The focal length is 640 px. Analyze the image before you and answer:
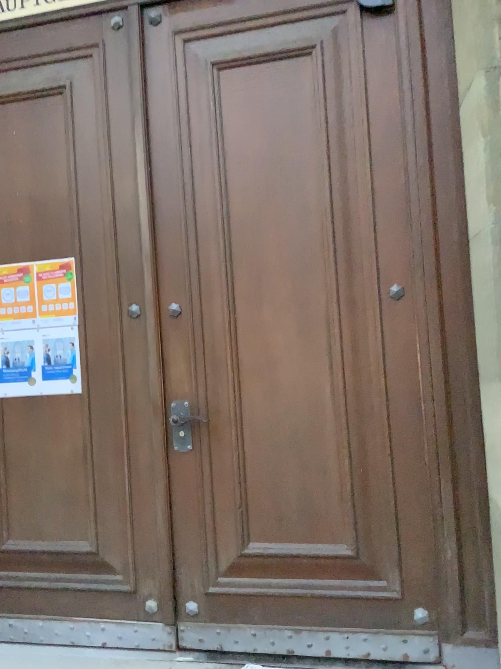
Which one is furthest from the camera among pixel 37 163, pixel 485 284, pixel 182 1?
pixel 37 163

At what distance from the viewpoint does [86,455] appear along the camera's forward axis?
287 centimetres

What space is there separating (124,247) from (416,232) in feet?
4.09

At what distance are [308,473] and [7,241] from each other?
5.64 ft

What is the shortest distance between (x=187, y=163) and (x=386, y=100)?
87 centimetres

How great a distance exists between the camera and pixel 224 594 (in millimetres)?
2727

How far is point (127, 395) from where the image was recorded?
2.82 meters

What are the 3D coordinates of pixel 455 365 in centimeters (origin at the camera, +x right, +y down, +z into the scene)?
(79, 12, 245)

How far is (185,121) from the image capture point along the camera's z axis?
2.74 m

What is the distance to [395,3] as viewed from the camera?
249 cm

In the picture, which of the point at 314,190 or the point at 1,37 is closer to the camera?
the point at 314,190

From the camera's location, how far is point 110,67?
2.81m

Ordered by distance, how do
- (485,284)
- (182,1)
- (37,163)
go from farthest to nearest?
(37,163)
(182,1)
(485,284)

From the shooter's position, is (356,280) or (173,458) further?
(173,458)

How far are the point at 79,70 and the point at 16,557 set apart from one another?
87.6 inches

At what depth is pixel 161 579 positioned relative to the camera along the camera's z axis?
9.18 feet

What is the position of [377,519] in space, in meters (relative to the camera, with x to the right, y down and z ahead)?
(0.51, 0.73, 2.57)

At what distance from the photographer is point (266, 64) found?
2645mm

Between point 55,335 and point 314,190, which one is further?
point 55,335

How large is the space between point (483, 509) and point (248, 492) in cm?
93

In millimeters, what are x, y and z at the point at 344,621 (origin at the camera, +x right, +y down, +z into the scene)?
(378, 1148, 2598)

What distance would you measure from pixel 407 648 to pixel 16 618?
5.65ft

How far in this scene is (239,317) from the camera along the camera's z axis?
8.82 ft
